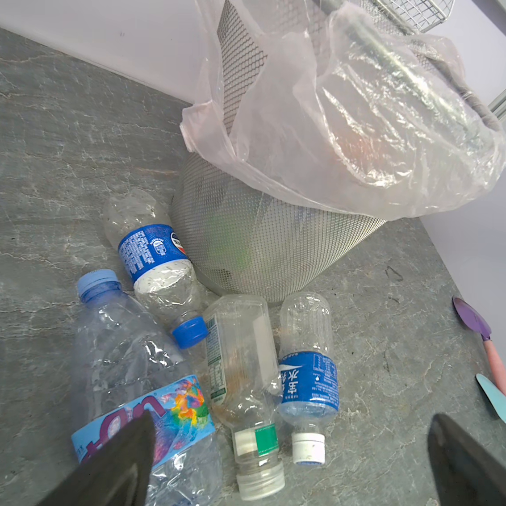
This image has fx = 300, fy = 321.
Suppose the robot is aiming for the colourful label near 151,246 but is positioned above the blue label near 309,371 by mistake. To fix this, should it move left or right? Left
Seen from the camera, does reaching the colourful label near 151,246 from its right put the hand between the blue label near 309,371 and the colourful label near 151,246? Yes
Suppose the photo is turned upside down. Does the colourful label near 151,246 end up nearer the bottom than the blue label near 309,371? Yes
